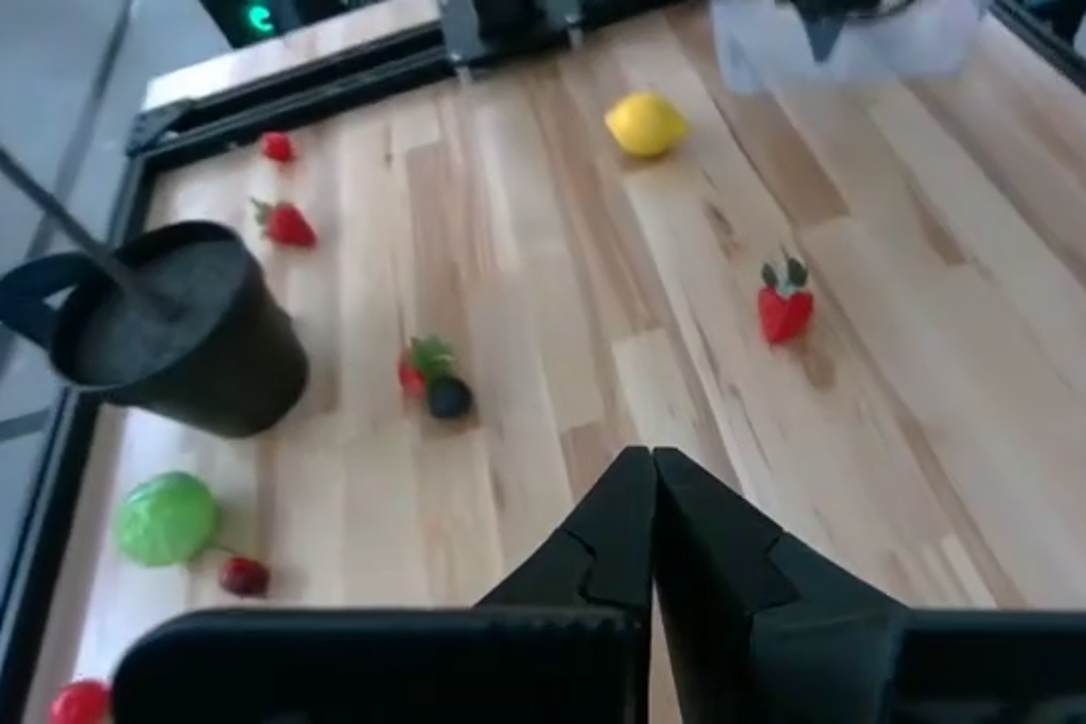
Please work out how wide the lemon @ 642,125 is. Measure in m. Roughly is fine. Format: JSON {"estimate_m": 0.05}
Range to the strawberry @ 783,308 (m)? Roughly is fine. Format: JSON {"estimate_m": 0.36}
Say the depth of the lemon @ 642,125. Measure in m. Roughly is fine. Format: JSON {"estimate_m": 0.45}
what is distance of the dark pot @ 177,332 to the camera
Measure in m. Roughly is fine. Format: JSON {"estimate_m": 0.36}
